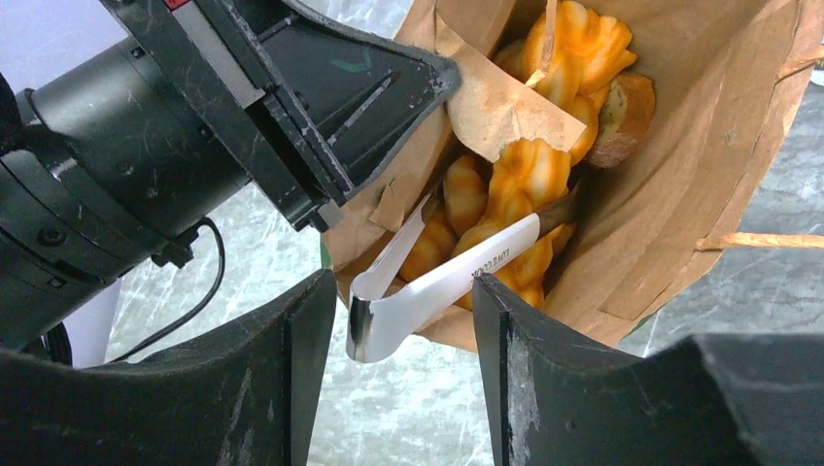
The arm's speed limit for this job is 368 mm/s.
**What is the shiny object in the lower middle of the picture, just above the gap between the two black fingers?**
It is a pair of metal tongs.

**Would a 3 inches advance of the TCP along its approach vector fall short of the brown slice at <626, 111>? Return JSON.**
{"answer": true}

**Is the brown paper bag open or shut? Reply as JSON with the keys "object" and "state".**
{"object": "brown paper bag", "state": "open"}

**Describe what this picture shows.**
A black robot arm and gripper are seen near a brown paper bag holding golden-brown bread-like pieces and a pair of shiny metal tongs, on a grey marbled surface.

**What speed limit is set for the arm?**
368 mm/s

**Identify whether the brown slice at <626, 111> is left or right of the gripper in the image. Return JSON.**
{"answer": "right"}

